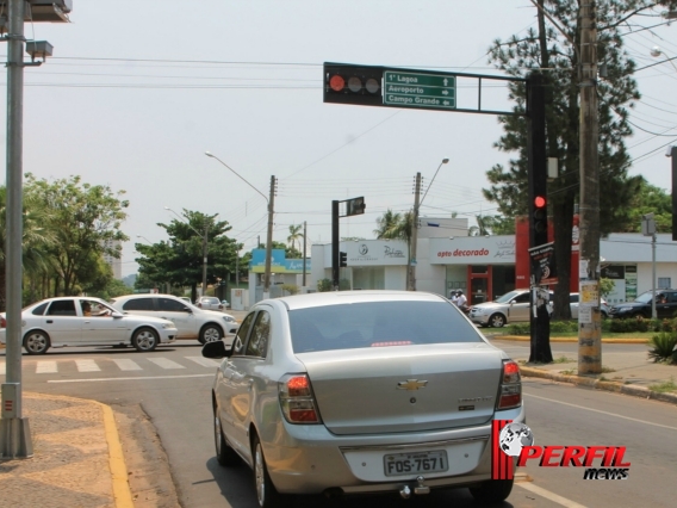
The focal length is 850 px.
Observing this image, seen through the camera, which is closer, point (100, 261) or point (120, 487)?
point (120, 487)

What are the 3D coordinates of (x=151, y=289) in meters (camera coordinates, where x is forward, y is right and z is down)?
(75.94, -16.66, 3.14)

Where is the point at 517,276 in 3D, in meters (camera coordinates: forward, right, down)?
(46.05, 9.79, 1.20)

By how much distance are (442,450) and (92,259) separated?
168ft

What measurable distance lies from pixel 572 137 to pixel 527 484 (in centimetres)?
2704

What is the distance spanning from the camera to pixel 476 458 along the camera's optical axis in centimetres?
569

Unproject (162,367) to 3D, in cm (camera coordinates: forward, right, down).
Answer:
(1964, -406, 263)

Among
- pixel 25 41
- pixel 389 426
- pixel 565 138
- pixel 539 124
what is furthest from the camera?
pixel 565 138

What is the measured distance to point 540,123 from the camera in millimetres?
18624

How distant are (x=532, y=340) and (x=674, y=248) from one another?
121 ft

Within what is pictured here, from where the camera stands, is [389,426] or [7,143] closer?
[389,426]

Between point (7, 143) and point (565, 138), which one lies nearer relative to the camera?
point (7, 143)

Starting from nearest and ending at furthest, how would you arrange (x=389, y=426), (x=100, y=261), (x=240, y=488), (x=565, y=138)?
(x=389, y=426) → (x=240, y=488) → (x=565, y=138) → (x=100, y=261)

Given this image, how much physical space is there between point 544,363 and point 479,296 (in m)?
38.6

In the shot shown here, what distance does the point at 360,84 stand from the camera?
17.9 metres

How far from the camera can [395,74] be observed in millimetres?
18043

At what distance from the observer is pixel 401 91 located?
714 inches

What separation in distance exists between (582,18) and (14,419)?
12.7 metres

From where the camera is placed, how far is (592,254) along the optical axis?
16.0 m

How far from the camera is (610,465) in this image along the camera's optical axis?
7.67 metres

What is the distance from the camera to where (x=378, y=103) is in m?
18.0

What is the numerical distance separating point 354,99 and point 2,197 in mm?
19416

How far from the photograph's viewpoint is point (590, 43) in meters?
16.5
